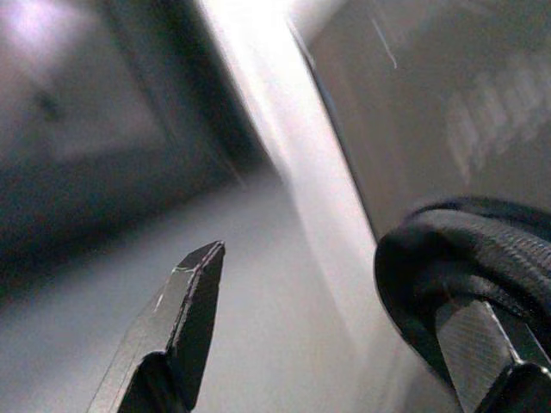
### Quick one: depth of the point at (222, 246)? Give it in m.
0.10 metres

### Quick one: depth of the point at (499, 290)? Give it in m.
0.08 metres

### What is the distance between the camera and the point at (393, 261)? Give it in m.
0.11 metres

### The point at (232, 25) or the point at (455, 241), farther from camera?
the point at (232, 25)

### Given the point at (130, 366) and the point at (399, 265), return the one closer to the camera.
the point at (130, 366)

